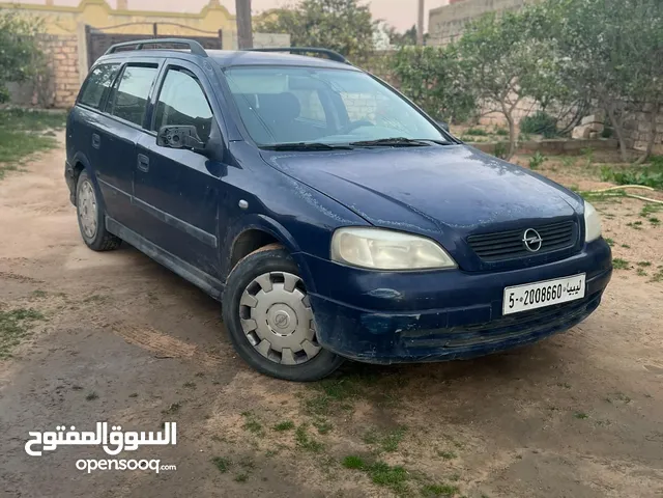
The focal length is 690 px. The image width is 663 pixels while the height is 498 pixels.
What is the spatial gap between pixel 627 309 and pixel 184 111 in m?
3.25

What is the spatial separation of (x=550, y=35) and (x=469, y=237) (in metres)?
9.43

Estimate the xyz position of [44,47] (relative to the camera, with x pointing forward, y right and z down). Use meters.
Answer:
(20.83, -8.69, -6.09)

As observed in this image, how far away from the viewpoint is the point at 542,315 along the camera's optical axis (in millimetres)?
3402

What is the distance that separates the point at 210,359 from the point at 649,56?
9467 mm

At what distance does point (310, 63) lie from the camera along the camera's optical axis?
4715 millimetres

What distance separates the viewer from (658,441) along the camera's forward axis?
3074 millimetres

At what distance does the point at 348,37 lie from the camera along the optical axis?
22625 mm

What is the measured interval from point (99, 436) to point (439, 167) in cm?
219

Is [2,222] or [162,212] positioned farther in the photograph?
[2,222]

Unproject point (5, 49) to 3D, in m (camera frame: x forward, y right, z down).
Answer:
(15.58, -7.37, -4.51)

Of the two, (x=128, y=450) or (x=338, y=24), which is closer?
(x=128, y=450)

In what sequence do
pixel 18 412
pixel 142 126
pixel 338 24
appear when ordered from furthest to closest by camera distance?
pixel 338 24, pixel 142 126, pixel 18 412

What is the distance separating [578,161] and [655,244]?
6.26 metres

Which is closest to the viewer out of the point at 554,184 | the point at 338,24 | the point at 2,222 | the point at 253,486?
the point at 253,486

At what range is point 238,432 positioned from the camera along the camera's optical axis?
308 centimetres

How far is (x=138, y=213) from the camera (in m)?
4.83

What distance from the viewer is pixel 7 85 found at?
1986 centimetres

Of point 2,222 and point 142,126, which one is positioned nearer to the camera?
point 142,126

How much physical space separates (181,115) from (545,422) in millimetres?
2795

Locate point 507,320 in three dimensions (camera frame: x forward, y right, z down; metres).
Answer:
(3.24, 0.83, 0.33)

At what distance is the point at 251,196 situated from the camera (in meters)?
3.58

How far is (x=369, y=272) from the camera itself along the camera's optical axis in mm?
3051
